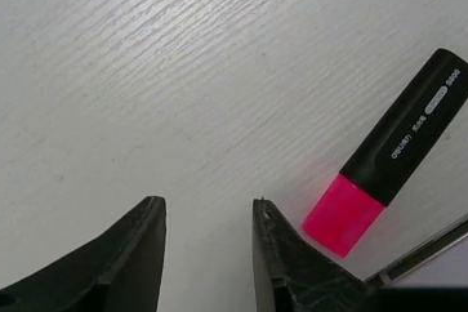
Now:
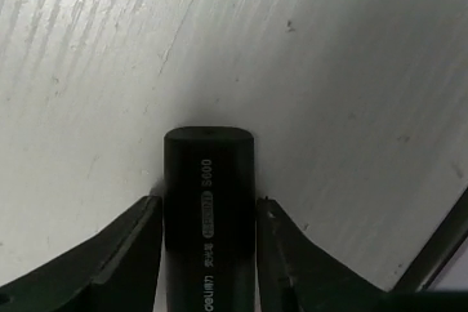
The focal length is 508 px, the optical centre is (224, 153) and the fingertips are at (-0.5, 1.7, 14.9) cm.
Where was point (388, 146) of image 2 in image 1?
out of view
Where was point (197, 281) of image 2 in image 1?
[400, 135]
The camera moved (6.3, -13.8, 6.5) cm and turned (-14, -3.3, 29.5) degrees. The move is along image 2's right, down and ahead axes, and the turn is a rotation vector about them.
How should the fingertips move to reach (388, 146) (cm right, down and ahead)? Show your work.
In image 1: out of view, so can't triangulate
Estimated depth ≈ 14.2 cm
Right of the camera = (x − centre x) × depth / focal length = (388 − 224) × 14.2 / 508 = 4.6 cm
Down from the camera = (y − centre y) × depth / focal length = (146 − 153) × 14.2 / 508 = -0.2 cm
From the fingertips = (right, down, depth) − fingertips = (4.6, -0.2, 14.2) − (-0.5, 1.7, 14.9) = (5.1, -1.9, -0.7) cm
Would the fingertips close on that exact spot? no
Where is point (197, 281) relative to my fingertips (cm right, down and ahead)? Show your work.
In image 1: (400, 135)
Lens distortion: small
Corrected for the turn = (400, 135) rotated by (14, 3.3, -29.5) degrees = (377, -91)
Parallax in y = -91 − 281 = -372 px
Pixels from centre = -91 − 153 = -244 px
Depth = (focal length × move down − pixels from centre × move ahead) / parallax = (508 × (-13.8) − (-244) × 6.5) / (-372) = (-7010.4 − (-1586)) / (-372) = -5424.4 / (-372) = 14.6 cm
Right of the camera = (x − centre x) × depth / focal length = (197 − 224) × 14.6 / 508 = -0.8 cm
Down from the camera = (y − centre y) × depth / focal length = (281 − 153) × 14.6 / 508 = 3.7 cm
From the fingertips = (right, down, depth) − fingertips = (-0.8, 3.7, 14.6) − (-0.5, 1.7, 14.9) = (-0.3, 2.0, -0.3) cm
Would the fingertips close on that exact spot? maybe
